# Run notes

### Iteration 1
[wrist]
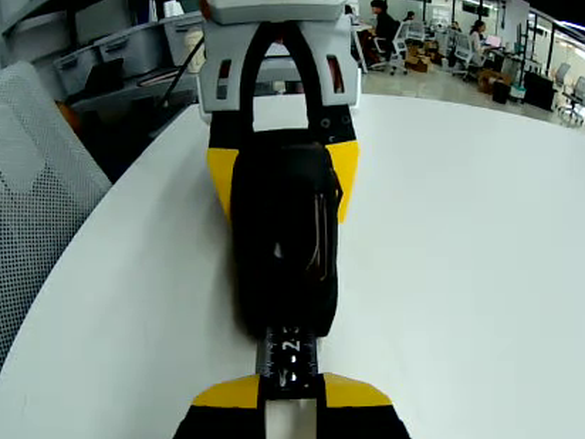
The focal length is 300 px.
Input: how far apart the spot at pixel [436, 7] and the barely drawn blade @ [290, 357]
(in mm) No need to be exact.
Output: 6146 mm
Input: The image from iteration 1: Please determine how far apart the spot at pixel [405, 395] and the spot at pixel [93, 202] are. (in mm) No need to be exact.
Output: 336 mm

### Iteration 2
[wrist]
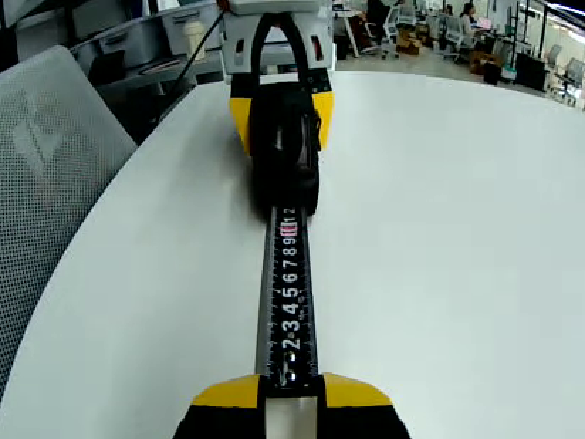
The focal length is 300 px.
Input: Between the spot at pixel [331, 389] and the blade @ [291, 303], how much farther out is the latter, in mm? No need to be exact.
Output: 55 mm
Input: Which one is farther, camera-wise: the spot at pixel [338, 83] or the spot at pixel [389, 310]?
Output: the spot at pixel [338, 83]
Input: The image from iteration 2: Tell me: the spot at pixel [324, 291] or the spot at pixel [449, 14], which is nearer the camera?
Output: the spot at pixel [324, 291]

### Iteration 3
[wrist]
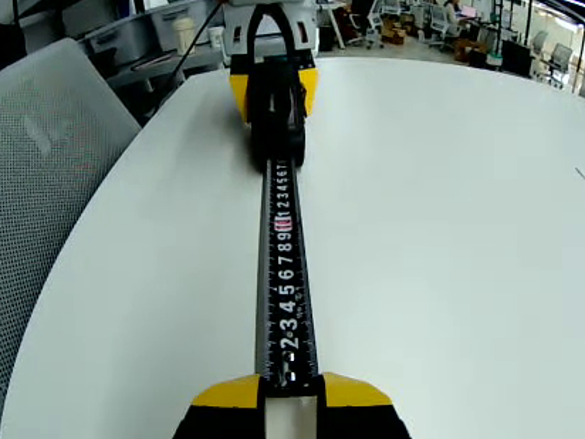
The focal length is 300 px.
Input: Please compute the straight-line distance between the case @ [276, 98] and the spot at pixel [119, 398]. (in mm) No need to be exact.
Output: 239 mm
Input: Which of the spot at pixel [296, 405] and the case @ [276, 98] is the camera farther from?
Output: the case @ [276, 98]
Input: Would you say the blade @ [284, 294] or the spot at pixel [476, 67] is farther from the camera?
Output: the spot at pixel [476, 67]
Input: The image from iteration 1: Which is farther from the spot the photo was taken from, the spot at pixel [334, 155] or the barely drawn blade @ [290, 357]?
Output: the spot at pixel [334, 155]
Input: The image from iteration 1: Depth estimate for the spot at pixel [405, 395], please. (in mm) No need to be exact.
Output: 120 mm
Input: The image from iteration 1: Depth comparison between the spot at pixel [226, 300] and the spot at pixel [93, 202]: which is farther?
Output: the spot at pixel [93, 202]
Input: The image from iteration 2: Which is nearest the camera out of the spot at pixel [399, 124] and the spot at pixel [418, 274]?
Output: the spot at pixel [418, 274]
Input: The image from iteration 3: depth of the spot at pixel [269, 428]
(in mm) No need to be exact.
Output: 115 mm
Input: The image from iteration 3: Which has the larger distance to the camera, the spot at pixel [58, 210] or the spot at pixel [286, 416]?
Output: the spot at pixel [58, 210]
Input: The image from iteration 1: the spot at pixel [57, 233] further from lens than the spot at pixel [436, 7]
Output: no
